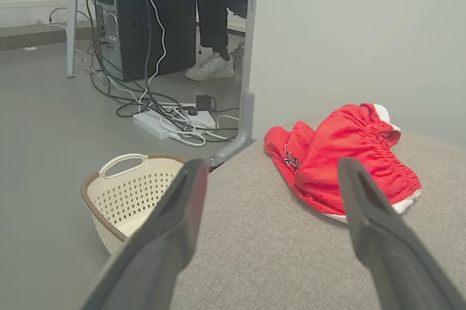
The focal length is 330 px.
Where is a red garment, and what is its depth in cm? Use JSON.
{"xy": [356, 134], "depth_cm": 37.9}
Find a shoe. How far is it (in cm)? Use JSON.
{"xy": [218, 67], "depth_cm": 200.0}
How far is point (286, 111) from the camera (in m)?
0.998
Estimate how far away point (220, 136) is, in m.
1.282
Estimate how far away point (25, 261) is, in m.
0.685
